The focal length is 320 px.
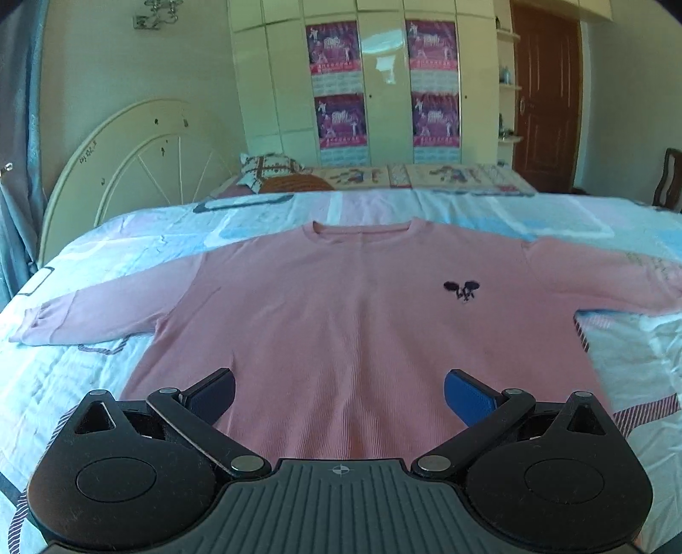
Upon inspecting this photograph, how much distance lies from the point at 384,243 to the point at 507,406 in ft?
1.354

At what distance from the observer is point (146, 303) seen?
409 millimetres

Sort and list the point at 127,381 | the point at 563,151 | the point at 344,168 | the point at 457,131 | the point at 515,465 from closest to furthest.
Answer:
the point at 515,465, the point at 127,381, the point at 344,168, the point at 457,131, the point at 563,151

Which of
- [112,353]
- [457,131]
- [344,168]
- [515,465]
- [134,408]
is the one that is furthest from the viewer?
[457,131]

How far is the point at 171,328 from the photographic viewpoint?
359mm

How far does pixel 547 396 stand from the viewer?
236 millimetres

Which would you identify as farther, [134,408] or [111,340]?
[111,340]

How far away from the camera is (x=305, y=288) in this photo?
1.329 ft

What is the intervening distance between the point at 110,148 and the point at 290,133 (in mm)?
1677

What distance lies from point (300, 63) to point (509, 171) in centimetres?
174.1

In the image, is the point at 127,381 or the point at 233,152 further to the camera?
the point at 233,152

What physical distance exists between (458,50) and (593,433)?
2.749 m

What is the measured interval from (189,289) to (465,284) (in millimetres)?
377

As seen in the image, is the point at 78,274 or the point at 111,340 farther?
the point at 78,274

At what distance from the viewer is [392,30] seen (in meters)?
1.766

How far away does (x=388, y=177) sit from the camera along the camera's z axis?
5.726 ft

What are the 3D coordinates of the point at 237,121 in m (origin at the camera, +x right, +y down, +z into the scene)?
(-0.836, -1.392, 2.176)

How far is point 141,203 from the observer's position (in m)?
1.185

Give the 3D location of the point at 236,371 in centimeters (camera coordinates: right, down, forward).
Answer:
(-10.6, 7.5, 30.2)

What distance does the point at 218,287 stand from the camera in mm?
425

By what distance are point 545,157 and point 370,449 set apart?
3.601 metres

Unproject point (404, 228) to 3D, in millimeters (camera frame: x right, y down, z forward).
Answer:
(103, -113, 515)

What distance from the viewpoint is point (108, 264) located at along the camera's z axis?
1.744 ft
